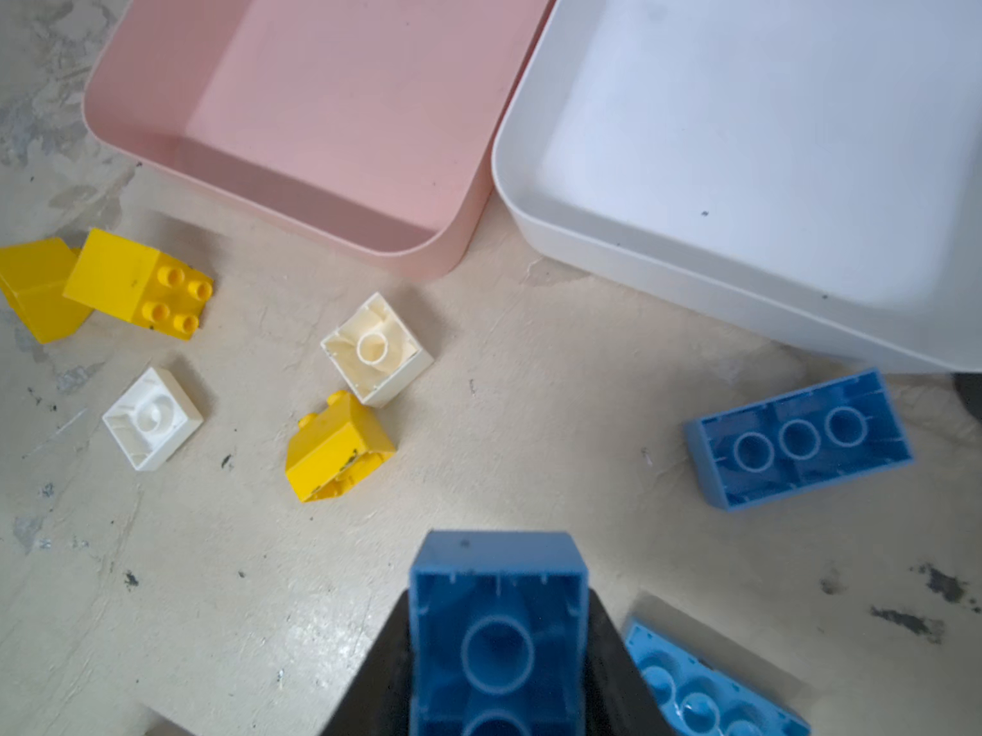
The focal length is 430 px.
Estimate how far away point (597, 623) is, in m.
0.08
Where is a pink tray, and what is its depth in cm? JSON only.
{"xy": [321, 108], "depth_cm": 22.2}
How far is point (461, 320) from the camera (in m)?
0.20
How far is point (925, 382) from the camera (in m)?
0.17
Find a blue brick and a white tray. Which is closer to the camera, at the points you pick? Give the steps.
Blue brick: pixel (497, 586), depth ≈ 7.9 cm
White tray: pixel (826, 169), depth ≈ 18.4 cm
Compare the depths: 7.9 < 18.4
Closer to the camera: blue brick
